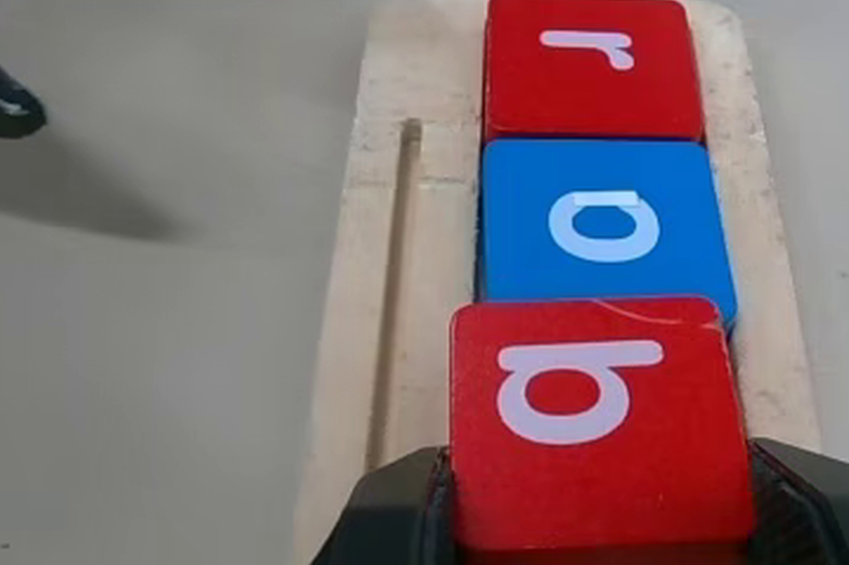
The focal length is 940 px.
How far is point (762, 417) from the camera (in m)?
0.111
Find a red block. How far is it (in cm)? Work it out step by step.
Pixel: (575, 65)
Opposite edges: (485, 65), (693, 68)
Size in the image = √((693 − 485)² + (68 − 65)²) = 208 px
Real size ≈ 3.0 cm
Distance from the camera = focal length × real size / size in the image = 940 × 3.0 / 208 = 13.6 cm
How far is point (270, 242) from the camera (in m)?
0.126
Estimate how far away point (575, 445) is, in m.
0.092
